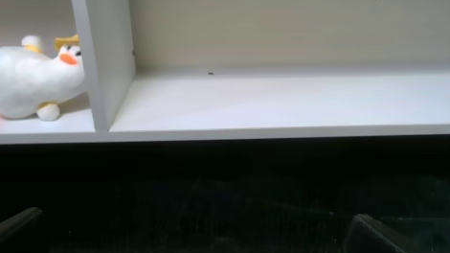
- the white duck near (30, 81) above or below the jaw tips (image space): Above.
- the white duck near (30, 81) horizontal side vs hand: Left.
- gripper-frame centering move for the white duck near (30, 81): Left 17.5 centimeters, down 4.3 centimeters.
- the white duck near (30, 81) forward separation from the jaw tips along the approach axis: 22.2 centimeters.
